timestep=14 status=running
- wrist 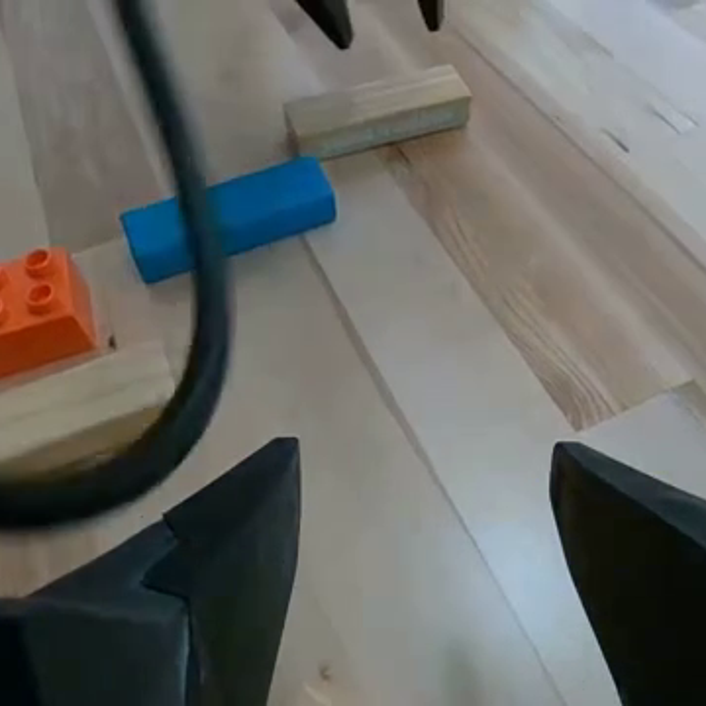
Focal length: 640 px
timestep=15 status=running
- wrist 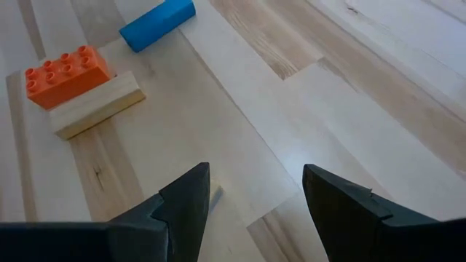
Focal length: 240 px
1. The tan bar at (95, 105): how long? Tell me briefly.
Approximately 7.6cm.
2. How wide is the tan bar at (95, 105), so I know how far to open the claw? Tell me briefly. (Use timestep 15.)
About 2.7cm, judging by the image.
